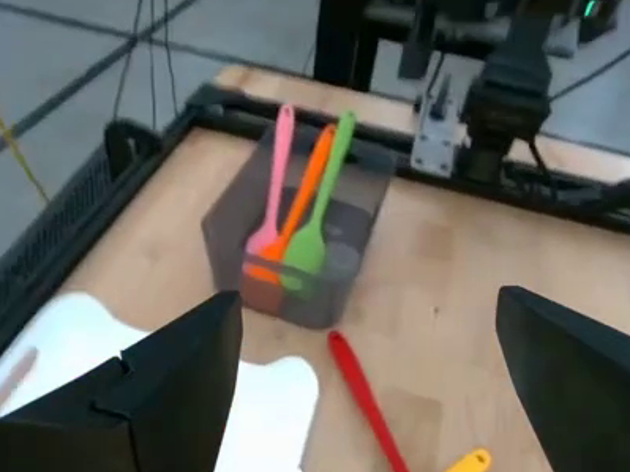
My fingers vs the orange spatula at <319, 157>: how far apart, left to right? Give it in centimeters. Digits only. Positive means right. -1.0
how far left or right do the fingers have to go to be in line with the green spatula at <305, 250>
Give it in centimeters. Digits only. Use signs: + is right. -2.3
